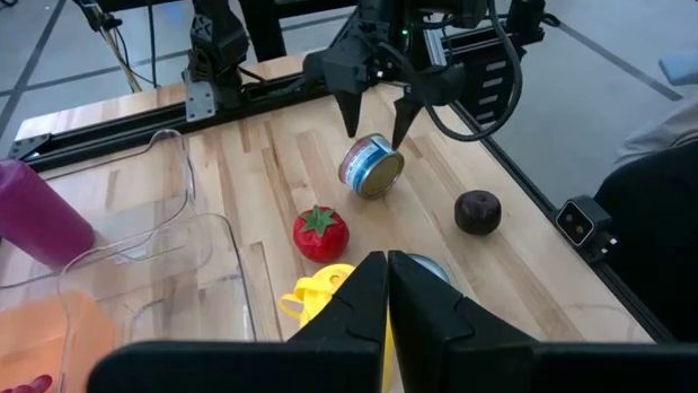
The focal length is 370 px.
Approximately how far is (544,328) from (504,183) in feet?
0.681

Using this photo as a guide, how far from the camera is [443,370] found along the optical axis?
61 millimetres

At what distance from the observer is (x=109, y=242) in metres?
0.508

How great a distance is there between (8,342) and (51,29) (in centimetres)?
384.6

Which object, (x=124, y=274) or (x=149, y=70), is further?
(x=149, y=70)

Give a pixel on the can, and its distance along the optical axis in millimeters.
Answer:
(371, 166), 460 millimeters

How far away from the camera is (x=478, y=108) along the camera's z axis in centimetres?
82.7

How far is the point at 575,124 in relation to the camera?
1731 millimetres

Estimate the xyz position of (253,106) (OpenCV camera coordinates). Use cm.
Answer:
(-17.3, -16.1, 66.2)

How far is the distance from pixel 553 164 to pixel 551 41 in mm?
1118

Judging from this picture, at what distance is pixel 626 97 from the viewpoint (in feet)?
6.024

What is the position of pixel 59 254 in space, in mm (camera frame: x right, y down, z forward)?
(-374, 75, 471)

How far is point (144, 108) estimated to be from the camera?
27.58 inches

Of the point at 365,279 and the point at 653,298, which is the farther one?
the point at 653,298

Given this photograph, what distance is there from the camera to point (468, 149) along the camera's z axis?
567 millimetres

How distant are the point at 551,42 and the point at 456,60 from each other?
1.950 m

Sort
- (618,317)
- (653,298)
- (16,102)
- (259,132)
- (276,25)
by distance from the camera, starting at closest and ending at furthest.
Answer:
(618,317)
(653,298)
(259,132)
(276,25)
(16,102)

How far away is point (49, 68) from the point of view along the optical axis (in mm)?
2737
